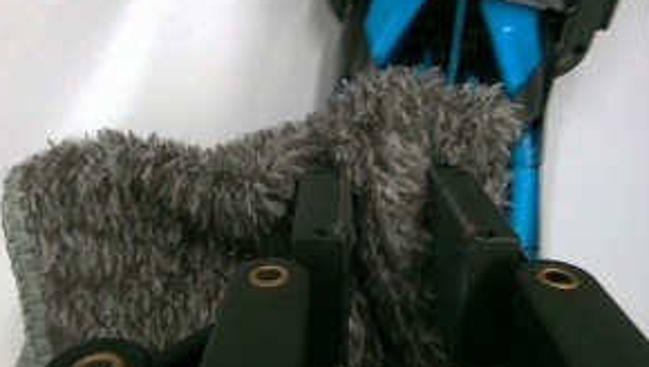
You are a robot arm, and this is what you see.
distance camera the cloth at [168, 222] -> About 9.2 cm.
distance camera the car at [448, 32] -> About 14.9 cm.
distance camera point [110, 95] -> About 16.4 cm.
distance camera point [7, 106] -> About 16.1 cm.
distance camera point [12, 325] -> About 13.8 cm.
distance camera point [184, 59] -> About 17.0 cm.
